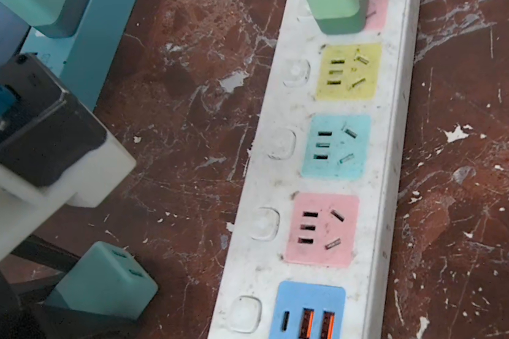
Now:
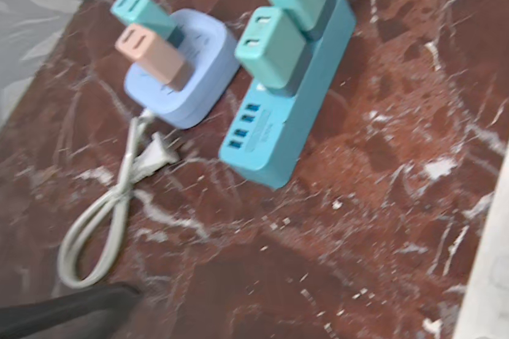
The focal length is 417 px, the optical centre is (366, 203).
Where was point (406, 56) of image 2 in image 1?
out of view
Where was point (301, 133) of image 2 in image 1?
[95, 78]
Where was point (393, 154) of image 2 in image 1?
[190, 79]
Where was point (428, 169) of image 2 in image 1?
[224, 84]
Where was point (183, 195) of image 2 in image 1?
out of view
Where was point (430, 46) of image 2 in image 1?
out of view
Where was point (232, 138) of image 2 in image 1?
hidden
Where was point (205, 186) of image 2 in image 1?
out of view
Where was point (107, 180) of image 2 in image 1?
out of view
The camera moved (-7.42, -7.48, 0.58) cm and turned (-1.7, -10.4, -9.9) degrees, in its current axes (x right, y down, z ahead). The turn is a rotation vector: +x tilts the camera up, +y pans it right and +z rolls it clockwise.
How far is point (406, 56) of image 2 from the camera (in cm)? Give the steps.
Match in image 1: out of view, so can't triangulate
Depth by eye ≈ 33.2 cm
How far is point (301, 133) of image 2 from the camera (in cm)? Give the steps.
Match in image 1: (95, 78)
Lens distortion: small, but non-square pixels can throw off triangulation
Depth by eye ≈ 33.1 cm
